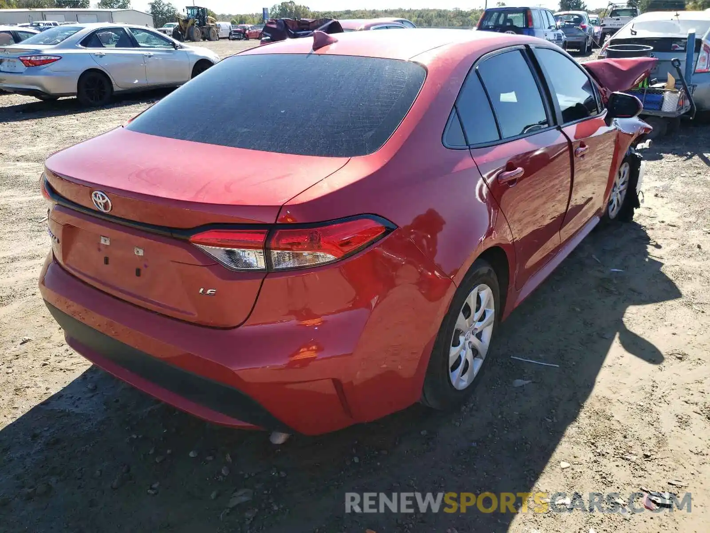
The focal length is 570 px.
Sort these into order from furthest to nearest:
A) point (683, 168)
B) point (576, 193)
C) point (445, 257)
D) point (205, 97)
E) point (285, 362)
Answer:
point (683, 168) → point (576, 193) → point (205, 97) → point (445, 257) → point (285, 362)

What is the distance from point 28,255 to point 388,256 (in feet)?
11.9

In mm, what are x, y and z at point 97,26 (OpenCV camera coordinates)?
(-4886, -4557, 10891)

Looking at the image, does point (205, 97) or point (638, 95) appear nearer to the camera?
point (205, 97)

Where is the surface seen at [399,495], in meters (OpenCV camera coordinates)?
(0.18, 0.93, 2.32)

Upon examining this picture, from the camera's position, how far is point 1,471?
7.90ft

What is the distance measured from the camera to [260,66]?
291 centimetres

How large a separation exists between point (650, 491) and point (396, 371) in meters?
1.19

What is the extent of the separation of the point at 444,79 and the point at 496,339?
5.30 feet

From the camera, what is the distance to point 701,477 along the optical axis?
7.92 ft

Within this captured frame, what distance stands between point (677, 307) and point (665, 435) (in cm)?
144

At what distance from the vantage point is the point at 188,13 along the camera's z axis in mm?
43375

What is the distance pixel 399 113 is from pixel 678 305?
2.63m

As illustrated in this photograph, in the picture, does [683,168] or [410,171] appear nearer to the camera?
[410,171]

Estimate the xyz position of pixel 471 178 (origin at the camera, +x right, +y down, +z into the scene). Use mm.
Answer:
(503, -379, 2467)

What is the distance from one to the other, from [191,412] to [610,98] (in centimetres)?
361

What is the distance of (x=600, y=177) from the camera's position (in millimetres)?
4109

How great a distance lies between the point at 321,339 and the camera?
192cm

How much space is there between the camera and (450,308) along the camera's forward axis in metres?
2.39

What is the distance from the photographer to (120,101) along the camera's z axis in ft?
38.9

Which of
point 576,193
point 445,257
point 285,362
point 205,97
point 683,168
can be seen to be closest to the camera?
point 285,362

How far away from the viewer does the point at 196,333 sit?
6.51 ft
